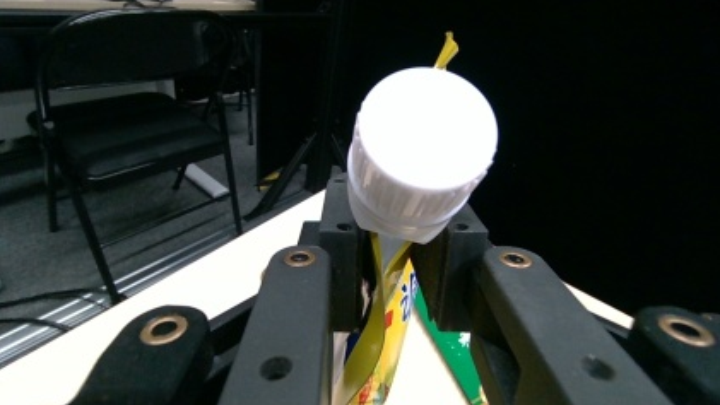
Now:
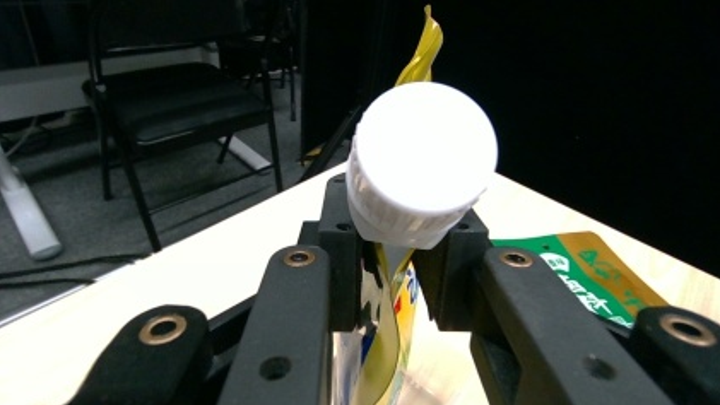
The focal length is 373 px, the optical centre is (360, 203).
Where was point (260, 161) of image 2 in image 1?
[217, 187]
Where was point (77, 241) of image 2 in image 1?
[19, 277]
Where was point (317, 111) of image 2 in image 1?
[273, 139]
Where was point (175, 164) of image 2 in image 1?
[128, 192]
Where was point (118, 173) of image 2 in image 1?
[66, 203]
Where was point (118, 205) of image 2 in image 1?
[66, 237]
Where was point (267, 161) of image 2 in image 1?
[224, 187]
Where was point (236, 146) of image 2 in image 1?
[193, 172]
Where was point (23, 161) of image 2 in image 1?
out of view
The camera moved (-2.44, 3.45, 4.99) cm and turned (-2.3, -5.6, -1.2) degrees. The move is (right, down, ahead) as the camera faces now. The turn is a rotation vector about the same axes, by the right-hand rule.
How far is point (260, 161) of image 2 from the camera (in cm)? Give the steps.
Same point in image 1: (217, 187)
Lens distortion: small
Without the rotation = (217, 187) rotated by (2.3, 5.6, 1.2) degrees = (258, 170)
Shift in y = 170 − 161 = 9 px, too small to triangulate
Depth by eye ≈ 151.0 cm
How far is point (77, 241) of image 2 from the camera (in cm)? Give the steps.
Same point in image 1: (19, 277)
Lens distortion: small
Without the rotation = (19, 277) rotated by (2.3, 5.6, 1.2) degrees = (81, 250)
Shift in y = 250 − 241 = 9 px, too small to triangulate
Depth by eye ≈ 110.0 cm
